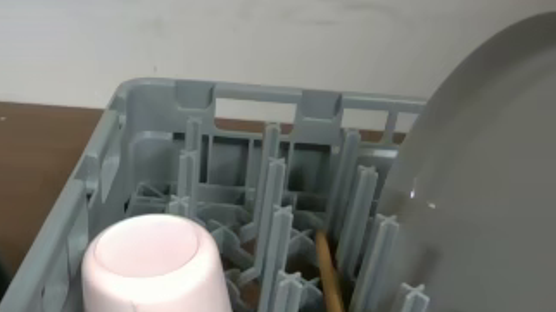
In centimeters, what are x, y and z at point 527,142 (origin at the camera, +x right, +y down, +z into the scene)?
(11.6, -0.6, 29.4)

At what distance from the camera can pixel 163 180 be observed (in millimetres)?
443

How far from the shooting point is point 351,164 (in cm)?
42.9

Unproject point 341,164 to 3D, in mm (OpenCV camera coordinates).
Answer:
(44, 7, 430)

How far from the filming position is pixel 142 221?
0.799ft

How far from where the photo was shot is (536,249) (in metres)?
0.261

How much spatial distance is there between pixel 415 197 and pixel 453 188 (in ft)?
0.093

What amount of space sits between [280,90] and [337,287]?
15.9 centimetres

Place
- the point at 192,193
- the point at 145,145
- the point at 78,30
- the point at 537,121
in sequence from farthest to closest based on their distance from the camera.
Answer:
the point at 78,30 > the point at 145,145 > the point at 192,193 > the point at 537,121

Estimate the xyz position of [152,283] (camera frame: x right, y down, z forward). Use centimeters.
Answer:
(-4.8, 4.9, 21.0)

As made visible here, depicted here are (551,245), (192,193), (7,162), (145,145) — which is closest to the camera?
(551,245)

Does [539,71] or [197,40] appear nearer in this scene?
[539,71]

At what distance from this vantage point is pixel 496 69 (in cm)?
33.4

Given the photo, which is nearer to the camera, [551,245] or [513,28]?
[551,245]

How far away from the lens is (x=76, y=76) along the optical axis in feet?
1.962

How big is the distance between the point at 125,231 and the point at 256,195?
0.200 metres

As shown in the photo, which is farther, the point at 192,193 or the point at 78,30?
the point at 78,30

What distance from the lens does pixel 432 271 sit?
32.9 centimetres

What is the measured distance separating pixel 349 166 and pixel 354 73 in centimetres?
21.6

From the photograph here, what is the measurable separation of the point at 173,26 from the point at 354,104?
0.238m

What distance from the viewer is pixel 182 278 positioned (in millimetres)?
214

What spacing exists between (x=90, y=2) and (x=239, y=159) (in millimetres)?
254

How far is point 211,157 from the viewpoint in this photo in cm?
45.2
